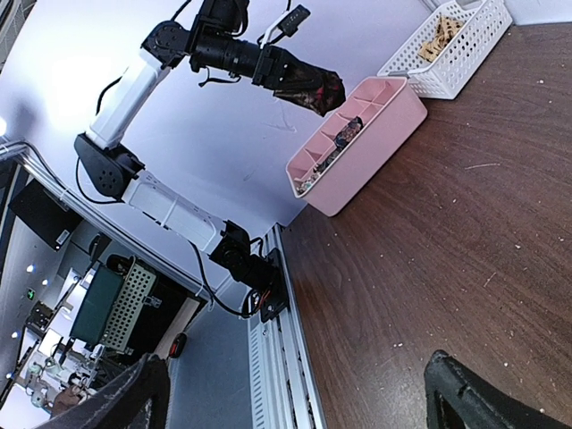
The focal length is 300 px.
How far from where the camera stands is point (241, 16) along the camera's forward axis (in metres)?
0.407

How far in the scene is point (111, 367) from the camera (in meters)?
2.816

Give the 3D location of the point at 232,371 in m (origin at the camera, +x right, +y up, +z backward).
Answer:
(-0.109, -0.301, -0.516)

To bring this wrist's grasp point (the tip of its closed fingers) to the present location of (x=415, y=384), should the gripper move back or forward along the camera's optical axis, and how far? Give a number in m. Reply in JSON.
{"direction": "forward", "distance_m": 0.154}

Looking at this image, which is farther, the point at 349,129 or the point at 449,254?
the point at 349,129

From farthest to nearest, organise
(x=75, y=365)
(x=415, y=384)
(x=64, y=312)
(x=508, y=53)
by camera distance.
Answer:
1. (x=64, y=312)
2. (x=75, y=365)
3. (x=508, y=53)
4. (x=415, y=384)

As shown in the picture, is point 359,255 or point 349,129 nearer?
point 359,255

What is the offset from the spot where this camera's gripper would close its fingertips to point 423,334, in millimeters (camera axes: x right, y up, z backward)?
(137, -73, -186)

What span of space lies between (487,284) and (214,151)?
0.639m

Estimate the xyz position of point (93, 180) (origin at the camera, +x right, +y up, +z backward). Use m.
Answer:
(-0.339, 0.056, -0.445)

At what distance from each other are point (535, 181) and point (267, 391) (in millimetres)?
457

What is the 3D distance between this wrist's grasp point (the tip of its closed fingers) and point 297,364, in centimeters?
35.3

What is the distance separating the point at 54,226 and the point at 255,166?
2.167 feet

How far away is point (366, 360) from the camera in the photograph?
1.035ft

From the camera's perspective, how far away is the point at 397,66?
2.032ft

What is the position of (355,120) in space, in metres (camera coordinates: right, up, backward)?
(0.122, 0.174, -0.546)

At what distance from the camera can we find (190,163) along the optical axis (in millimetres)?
716

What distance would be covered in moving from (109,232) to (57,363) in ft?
10.313

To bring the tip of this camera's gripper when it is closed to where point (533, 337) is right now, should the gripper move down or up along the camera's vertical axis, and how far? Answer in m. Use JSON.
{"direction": "down", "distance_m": 0.049}

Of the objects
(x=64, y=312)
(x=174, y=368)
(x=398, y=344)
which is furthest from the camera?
(x=64, y=312)

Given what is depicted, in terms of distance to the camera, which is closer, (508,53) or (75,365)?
(508,53)

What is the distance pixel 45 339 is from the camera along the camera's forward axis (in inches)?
96.77

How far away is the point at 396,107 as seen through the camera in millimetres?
493

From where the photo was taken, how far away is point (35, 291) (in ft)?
12.453

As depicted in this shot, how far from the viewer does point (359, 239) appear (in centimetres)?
47.5

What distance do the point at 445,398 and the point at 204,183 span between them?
2.393 feet

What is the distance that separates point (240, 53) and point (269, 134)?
30.9cm
